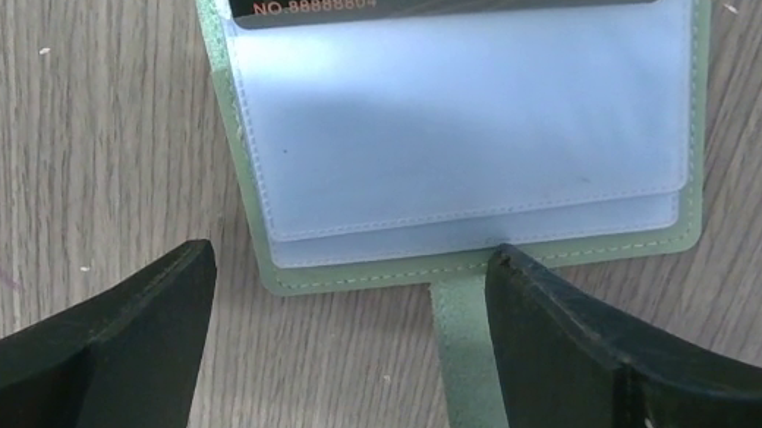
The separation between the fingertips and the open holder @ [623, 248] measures 6.6 centimetres.
